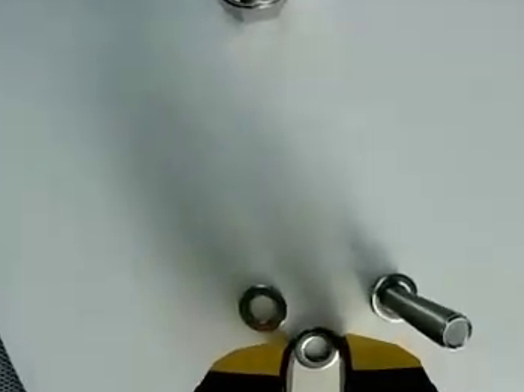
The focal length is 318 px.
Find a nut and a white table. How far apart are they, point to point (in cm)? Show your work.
Nut: at (262, 307), depth ~ 11.8 cm
White table: at (472, 108), depth ~ 13.3 cm
Gap across the image ~ 13.0 cm
Depth gap = 13.3 - 11.8 = 1.5 cm
Distance = sqrt(gap across the image**2 + depth gap**2) = sqrt(13.0**2 + 1.5**2) = 13.1 cm
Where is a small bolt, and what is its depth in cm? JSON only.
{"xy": [421, 311], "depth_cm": 7.9}
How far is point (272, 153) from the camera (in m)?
0.126
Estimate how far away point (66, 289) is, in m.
0.115
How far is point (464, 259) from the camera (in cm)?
12.4
